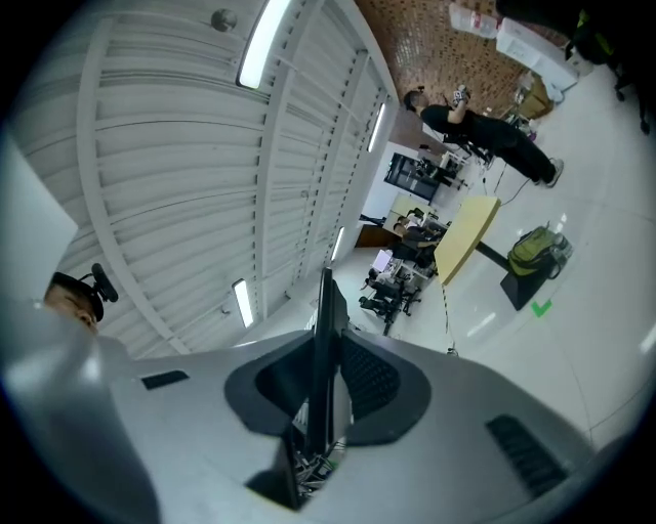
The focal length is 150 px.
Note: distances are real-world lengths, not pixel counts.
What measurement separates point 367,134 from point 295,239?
10.222 ft

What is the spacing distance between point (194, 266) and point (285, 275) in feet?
6.883

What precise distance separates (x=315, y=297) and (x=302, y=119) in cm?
366.9

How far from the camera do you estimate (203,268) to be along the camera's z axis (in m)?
1.527

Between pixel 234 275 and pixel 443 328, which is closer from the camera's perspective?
pixel 443 328

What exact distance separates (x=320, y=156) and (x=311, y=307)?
3220mm

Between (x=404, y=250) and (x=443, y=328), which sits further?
(x=404, y=250)

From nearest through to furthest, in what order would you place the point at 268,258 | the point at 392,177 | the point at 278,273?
the point at 268,258, the point at 278,273, the point at 392,177

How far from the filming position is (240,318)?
2583 millimetres

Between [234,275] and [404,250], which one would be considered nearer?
[234,275]

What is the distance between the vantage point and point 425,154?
16.913ft

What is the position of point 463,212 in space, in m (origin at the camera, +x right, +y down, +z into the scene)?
(0.942, -0.335, 0.873)

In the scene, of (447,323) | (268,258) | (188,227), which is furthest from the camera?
(268,258)

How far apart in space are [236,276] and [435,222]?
11.377 feet

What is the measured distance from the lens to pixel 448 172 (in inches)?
114.90

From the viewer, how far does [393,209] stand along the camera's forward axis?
5.843 metres

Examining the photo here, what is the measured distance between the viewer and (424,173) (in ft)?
10.399

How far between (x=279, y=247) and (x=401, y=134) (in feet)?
21.943

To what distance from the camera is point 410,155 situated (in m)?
6.765

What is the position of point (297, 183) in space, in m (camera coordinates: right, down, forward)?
(-0.513, -1.182, 2.237)

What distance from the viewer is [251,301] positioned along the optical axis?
2.716 metres

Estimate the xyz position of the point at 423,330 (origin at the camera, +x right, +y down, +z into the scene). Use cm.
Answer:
(130.6, 99.3, 187.5)

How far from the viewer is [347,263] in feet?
18.238
